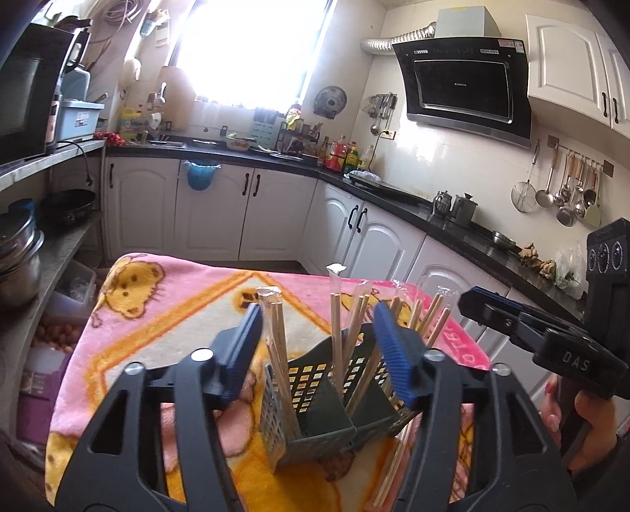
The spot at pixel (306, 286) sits 0.55 m from the camera.
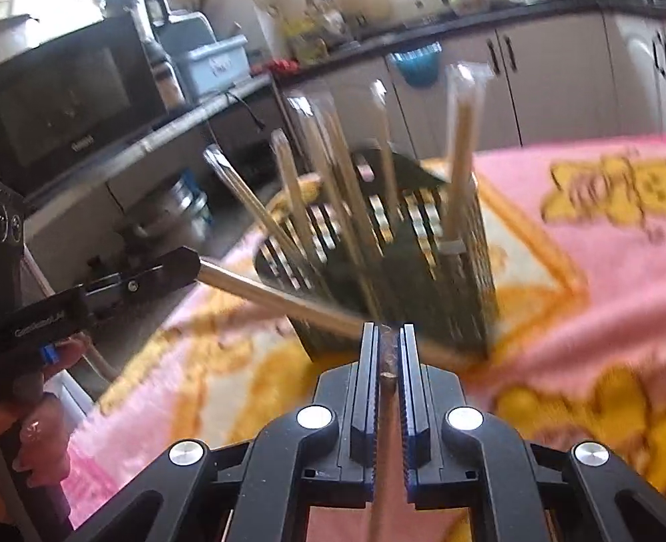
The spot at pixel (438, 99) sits 1.36 m from the camera.
